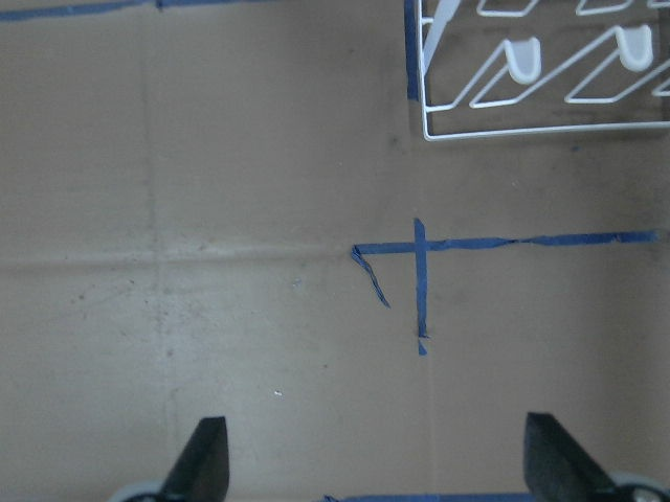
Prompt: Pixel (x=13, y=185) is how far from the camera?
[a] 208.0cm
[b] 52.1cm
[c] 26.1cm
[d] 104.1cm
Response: [b] 52.1cm

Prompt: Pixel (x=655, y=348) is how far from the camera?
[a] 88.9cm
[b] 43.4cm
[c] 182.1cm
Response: [b] 43.4cm

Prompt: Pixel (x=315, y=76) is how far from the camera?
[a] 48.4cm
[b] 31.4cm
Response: [a] 48.4cm

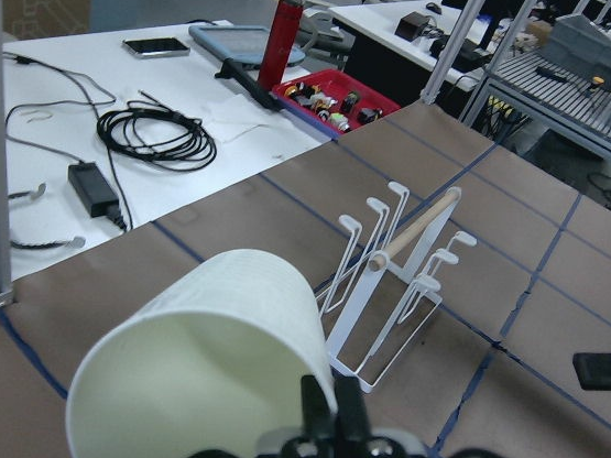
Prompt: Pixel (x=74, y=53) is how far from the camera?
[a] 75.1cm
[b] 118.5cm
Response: [b] 118.5cm

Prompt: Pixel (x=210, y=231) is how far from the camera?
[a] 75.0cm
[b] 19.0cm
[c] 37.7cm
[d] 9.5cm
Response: [a] 75.0cm

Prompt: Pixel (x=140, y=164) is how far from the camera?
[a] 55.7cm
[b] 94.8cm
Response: [b] 94.8cm

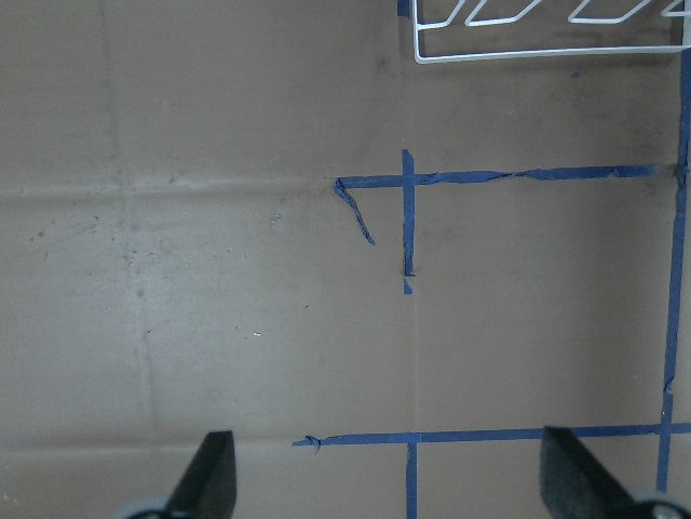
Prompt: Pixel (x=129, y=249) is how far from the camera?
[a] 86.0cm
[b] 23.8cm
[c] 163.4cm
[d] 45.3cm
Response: [d] 45.3cm

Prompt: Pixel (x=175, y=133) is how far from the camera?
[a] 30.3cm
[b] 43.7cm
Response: [b] 43.7cm

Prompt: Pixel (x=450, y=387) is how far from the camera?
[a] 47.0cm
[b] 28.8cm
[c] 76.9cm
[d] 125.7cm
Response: [a] 47.0cm

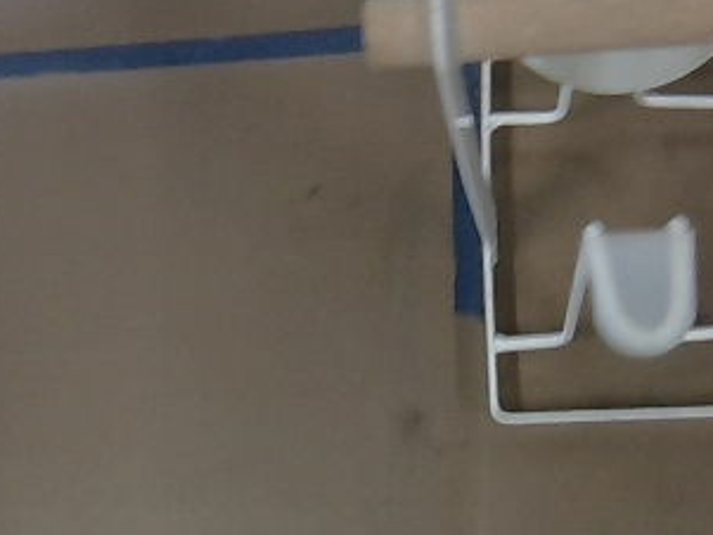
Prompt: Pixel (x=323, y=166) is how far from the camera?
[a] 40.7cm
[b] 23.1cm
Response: [a] 40.7cm

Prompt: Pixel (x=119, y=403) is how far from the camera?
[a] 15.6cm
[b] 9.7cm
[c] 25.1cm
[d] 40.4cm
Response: [d] 40.4cm

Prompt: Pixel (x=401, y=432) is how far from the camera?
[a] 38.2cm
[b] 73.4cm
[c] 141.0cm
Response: [a] 38.2cm

